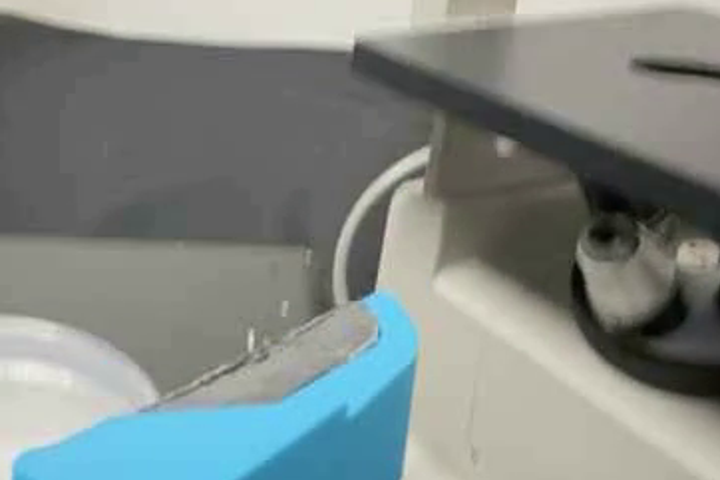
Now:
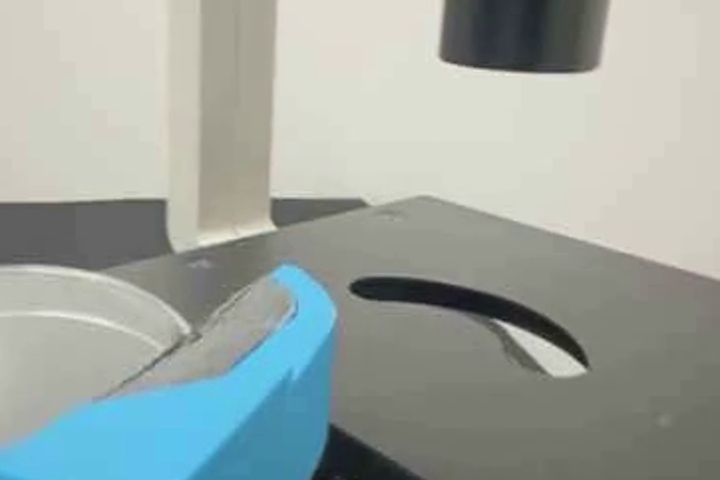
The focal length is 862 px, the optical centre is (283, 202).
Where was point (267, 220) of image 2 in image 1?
[513, 15]
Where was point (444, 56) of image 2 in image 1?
out of view
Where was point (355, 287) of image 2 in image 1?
[637, 61]
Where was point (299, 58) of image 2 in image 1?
out of view
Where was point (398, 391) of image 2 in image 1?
[710, 142]
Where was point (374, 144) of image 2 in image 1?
out of view
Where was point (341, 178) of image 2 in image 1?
hidden
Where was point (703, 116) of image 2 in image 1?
out of view
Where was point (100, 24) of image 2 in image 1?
out of view
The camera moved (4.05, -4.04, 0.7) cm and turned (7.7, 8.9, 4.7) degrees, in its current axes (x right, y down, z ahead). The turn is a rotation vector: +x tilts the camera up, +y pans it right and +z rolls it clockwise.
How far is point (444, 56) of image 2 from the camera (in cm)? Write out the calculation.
Same point in image 1: out of view, so can't triangulate
Estimated depth ~ 24.6 cm
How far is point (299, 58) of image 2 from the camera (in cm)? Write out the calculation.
Same point in image 1: out of view, so can't triangulate
Estimated depth ~ 96.3 cm
